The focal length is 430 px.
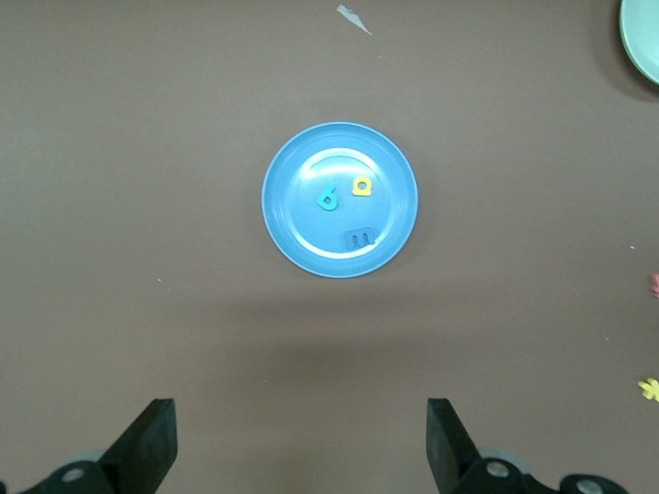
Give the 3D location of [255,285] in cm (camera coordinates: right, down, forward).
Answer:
(-10.1, 5.3, 58.3)

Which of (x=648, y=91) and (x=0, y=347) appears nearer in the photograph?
(x=648, y=91)

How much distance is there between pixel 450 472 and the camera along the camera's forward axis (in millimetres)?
120

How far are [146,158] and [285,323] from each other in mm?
290

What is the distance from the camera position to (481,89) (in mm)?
551

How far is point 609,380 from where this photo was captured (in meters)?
0.59

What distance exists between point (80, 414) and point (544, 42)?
2.669 ft

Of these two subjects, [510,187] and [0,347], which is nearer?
[510,187]

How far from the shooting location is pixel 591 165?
55.8 centimetres

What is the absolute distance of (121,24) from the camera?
55.1 centimetres

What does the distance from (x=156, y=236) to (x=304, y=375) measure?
0.920 feet

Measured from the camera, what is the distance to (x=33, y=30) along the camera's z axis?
1.817 ft

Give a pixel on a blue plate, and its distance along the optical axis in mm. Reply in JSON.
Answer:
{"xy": [293, 215], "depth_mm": 563}

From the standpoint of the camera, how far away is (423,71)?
550 millimetres

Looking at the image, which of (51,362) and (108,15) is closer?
(108,15)

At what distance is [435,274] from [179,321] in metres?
0.36

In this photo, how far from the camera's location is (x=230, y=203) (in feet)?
1.88

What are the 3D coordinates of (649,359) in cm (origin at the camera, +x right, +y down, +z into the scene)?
(44.3, 15.6, 58.3)
